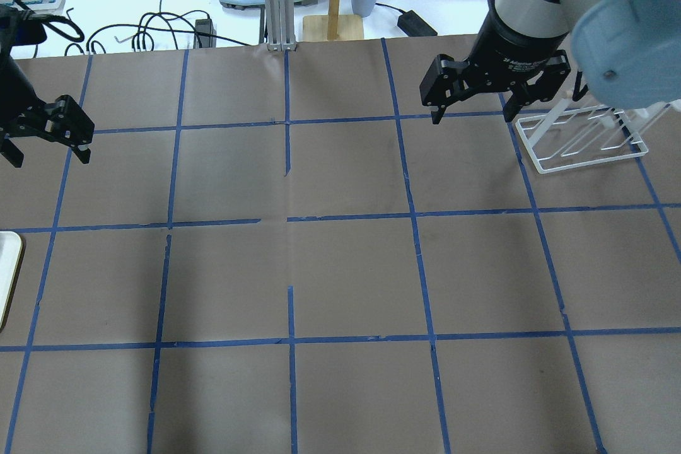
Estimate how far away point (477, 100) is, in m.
0.979
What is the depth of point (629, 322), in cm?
77.1
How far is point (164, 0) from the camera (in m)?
1.286
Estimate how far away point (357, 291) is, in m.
0.815
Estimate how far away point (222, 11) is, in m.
1.238
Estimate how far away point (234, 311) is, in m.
0.810
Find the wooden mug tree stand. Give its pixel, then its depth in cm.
(333, 26), 114.9 cm
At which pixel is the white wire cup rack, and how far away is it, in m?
(557, 140), 0.915 m
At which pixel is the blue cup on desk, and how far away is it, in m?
(363, 8), 1.179 m
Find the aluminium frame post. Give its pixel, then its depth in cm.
(280, 33), 101.8 cm
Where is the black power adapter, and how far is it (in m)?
(409, 22), 1.160 m
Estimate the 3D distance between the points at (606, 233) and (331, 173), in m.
0.534
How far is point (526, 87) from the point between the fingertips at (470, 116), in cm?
7.6
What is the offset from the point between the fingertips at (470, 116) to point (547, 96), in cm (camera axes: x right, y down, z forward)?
6.3, -0.8, -6.0
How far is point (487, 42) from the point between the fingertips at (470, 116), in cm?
15.4
